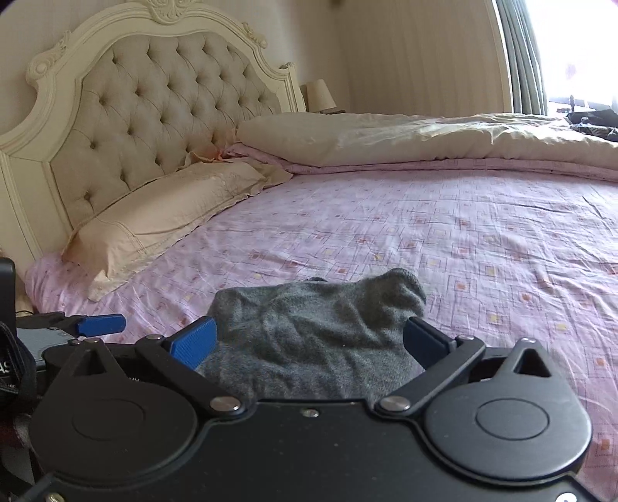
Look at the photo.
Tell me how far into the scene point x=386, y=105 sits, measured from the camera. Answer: Approx. 90.2 inches.
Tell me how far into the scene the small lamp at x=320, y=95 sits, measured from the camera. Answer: Approx. 73.8 inches.
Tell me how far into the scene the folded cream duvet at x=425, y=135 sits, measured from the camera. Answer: Approx. 29.9 inches.
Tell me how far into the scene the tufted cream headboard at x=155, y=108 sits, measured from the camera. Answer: Approx. 36.5 inches.
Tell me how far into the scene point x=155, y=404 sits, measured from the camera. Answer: Approx. 2.0 inches.
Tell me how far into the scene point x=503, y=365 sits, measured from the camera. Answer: Approx. 2.5 inches.
